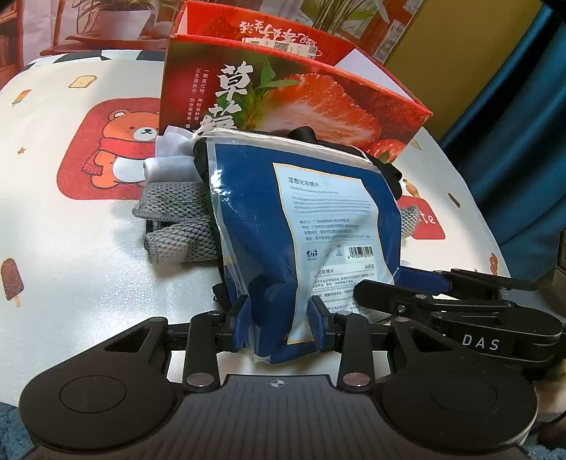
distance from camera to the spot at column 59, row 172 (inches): 7.1
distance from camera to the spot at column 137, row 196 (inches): 7.9
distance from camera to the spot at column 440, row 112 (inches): 24.2
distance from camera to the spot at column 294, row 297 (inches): 5.3
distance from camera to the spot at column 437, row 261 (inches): 11.7
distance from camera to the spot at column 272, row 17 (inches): 11.6
